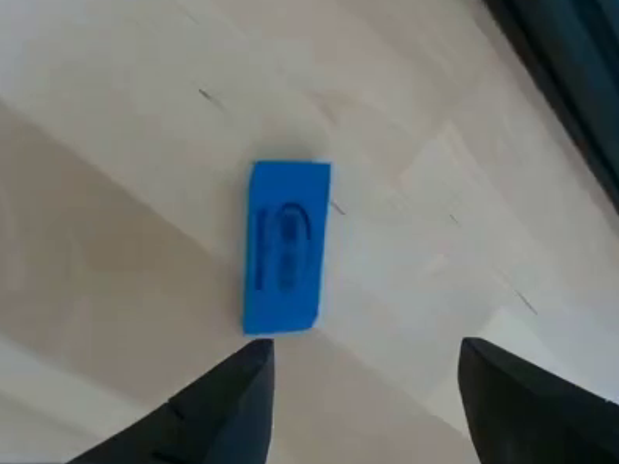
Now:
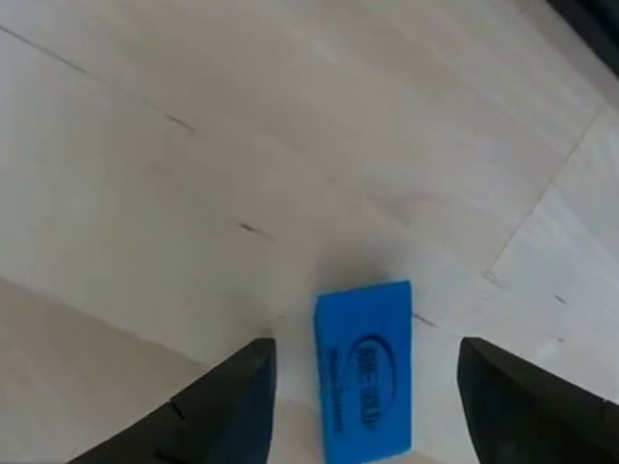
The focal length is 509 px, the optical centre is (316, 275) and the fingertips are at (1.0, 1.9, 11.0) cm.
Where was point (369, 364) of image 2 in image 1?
[290, 232]
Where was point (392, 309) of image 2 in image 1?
[314, 187]
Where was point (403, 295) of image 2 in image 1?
[324, 176]
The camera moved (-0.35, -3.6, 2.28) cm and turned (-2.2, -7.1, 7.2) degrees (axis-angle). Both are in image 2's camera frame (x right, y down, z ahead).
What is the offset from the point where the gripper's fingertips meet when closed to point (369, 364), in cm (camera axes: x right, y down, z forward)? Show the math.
Same point in image 1: (290, 232)
Lens distortion: small
With the camera's turn undone = (290, 232) rotated by (2.2, 7.1, -7.2) degrees = (347, 212)
Shift in y = 212 - 364 = -152 px
Pixels from centre = 212 - 275 = -63 px
Depth = (focal length * move down - pixels from centre * move ahead) / shift = (509 * (-3.6) - (-63) * 2.28) / (-152) = (-1832.4 - (-143.64)) / (-152) = -1688.76 / (-152) = 11.1 cm
Right of the camera = (x - centre x) * depth / focal length = (369 - 316) * 11.1 / 509 = 1.2 cm
Down from the camera = (y - centre y) * depth / focal length = (364 - 275) * 11.1 / 509 = 1.9 cm
From the fingertips = (right, down, depth) - fingertips = (1.2, 1.9, 11.1) - (1.0, 1.9, 11.0) = (0.2, 0.0, 0.1) cm
Between the fingers? yes
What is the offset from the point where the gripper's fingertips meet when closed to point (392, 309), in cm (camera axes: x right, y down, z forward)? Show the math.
Same point in image 1: (314, 187)
Lens distortion: small
With the camera's turn undone = (314, 187) rotated by (2.2, 7.1, -7.2) degrees = (365, 163)
Shift in y = 163 - 309 = -146 px
Pixels from centre = 163 - 275 = -112 px
Depth = (focal length * move down - pixels from centre * move ahead) / shift = (509 * (-3.6) - (-112) * 2.28) / (-146) = (-1832.4 - (-255.36)) / (-146) = -1577.04 / (-146) = 10.8 cm
Right of the camera = (x - centre x) * depth / focal length = (392 - 316) * 10.8 / 509 = 1.6 cm
Down from the camera = (y - centre y) * depth / focal length = (309 - 275) * 10.8 / 509 = 0.7 cm
From the fingertips = (right, down, depth) - fingertips = (1.6, 0.7, 10.8) - (1.0, 1.9, 11.0) = (0.6, -1.2, -0.2) cm
Between the fingers? maybe
